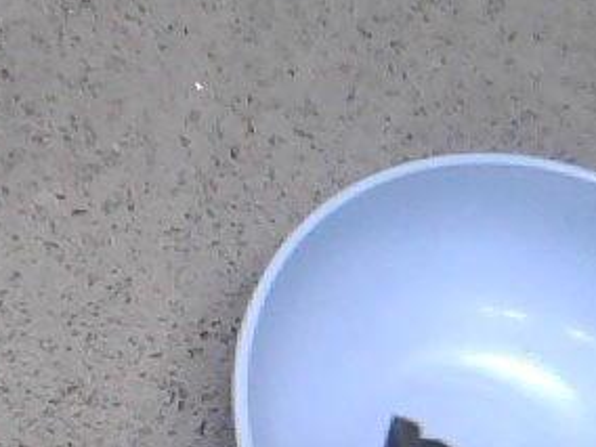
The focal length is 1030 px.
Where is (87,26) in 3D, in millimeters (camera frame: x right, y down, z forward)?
(-69, -64, 334)

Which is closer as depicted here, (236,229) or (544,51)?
(236,229)

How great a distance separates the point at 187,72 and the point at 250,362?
0.446 feet

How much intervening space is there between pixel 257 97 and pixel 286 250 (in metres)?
0.105

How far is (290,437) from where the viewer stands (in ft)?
0.838

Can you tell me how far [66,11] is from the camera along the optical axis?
33.5cm

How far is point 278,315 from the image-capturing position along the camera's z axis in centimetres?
24.0

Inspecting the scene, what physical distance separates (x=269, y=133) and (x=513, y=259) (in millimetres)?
86

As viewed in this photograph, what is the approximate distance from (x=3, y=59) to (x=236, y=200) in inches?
3.46

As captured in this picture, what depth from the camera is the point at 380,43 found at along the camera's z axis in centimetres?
35.2

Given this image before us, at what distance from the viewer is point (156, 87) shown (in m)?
0.325

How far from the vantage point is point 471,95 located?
347mm

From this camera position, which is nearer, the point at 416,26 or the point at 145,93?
the point at 145,93

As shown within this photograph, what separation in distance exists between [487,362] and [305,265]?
0.073m

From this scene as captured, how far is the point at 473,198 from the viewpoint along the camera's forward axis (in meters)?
0.270

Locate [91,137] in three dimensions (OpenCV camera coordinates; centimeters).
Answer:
(-6.3, -2.6, 31.1)

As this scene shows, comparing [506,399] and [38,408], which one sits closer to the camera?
[38,408]

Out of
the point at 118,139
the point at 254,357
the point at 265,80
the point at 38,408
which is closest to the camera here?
the point at 254,357

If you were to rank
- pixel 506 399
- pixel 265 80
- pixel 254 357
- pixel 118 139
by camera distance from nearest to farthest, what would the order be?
pixel 254 357 → pixel 506 399 → pixel 118 139 → pixel 265 80

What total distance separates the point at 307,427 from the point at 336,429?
12mm

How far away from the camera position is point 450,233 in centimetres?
27.7

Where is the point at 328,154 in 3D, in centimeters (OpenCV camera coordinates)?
(0.9, -2.1, 32.4)

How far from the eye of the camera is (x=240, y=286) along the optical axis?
295mm
